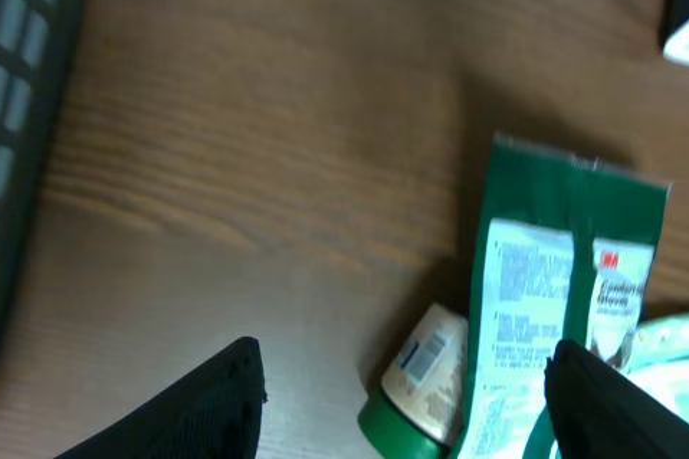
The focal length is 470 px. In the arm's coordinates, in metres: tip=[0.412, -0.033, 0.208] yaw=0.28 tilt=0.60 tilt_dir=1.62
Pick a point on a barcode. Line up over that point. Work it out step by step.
Barcode: pixel (422, 358)
Where the gripper would land: (349, 291)
Offset right in the picture ≈ 0.038 m
Offset up in the picture ≈ -0.033 m
Picture right, in the arm's axes = (cos(yaw), sin(yaw)) = (cos(0.28), sin(0.28)) = (0.961, 0.276)
Picture up, in the arm's axes = (-sin(yaw), cos(yaw)) = (-0.276, 0.961)
Move = offset right × picture right + offset up × picture up = 0.038 × (0.961, 0.276) + (-0.033) × (-0.276, 0.961) = (0.046, -0.021) m
Goal = tip + move = (0.412, -0.033) + (0.046, -0.021) = (0.458, -0.054) m
Distance to move = √(0.046² + (-0.021)²) = 0.051 m
Lined up before the move (within 0.02 m)? 0.051 ≥ 0.02, so no
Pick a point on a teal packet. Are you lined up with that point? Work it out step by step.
Teal packet: pixel (573, 213)
Where the gripper would land: (349, 291)
Offset right in the picture ≈ 0.118 m
Offset up in the picture ≈ 0.047 m
Picture right, in the arm's axes = (cos(yaw), sin(yaw)) = (cos(0.28), sin(0.28)) = (0.961, 0.276)
Picture up, in the arm's axes = (-sin(yaw), cos(yaw)) = (-0.276, 0.961)
Move = offset right × picture right + offset up × picture up = 0.118 × (0.961, 0.276) + 0.047 × (-0.276, 0.961) = (0.100, 0.078) m
Goal = tip + move = (0.412, -0.033) + (0.100, 0.078) = (0.512, 0.045) m
Distance to move = √(0.100² + 0.078²) = 0.127 m
Lined up (within 0.02 m)? 0.127 ≥ 0.02, so no
